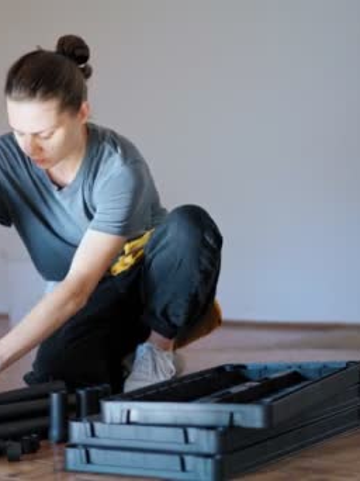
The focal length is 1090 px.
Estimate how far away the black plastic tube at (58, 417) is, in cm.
193.3
